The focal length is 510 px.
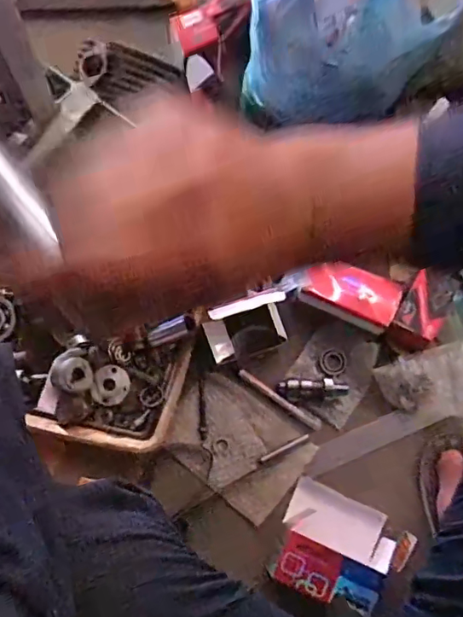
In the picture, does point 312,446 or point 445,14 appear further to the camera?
point 312,446

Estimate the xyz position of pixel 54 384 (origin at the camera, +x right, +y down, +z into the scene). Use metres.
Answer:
(-0.235, 0.104, 0.657)

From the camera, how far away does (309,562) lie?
1.946 feet

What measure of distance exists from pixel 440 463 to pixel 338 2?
549mm

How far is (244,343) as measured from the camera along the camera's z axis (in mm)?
709

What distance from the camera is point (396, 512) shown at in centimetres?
68.8

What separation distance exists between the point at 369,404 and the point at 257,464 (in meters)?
0.18

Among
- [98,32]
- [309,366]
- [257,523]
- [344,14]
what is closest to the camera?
[344,14]

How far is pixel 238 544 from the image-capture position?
0.65 m

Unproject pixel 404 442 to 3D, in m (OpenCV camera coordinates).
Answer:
(0.237, 0.188, 0.702)

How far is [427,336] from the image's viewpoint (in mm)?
677

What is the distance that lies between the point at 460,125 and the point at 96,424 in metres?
0.66

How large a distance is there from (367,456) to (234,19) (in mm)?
671

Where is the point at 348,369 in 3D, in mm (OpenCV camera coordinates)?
(162, 89, 721)

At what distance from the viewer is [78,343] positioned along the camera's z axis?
0.69 metres

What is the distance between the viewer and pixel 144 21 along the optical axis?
0.91 m

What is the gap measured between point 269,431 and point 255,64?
0.48 meters

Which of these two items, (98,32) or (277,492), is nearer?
(277,492)

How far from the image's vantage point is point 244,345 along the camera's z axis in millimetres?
715

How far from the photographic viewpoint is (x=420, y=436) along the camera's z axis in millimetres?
696

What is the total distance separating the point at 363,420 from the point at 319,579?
0.22m

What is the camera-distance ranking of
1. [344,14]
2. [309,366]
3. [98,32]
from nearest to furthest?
[344,14] → [309,366] → [98,32]
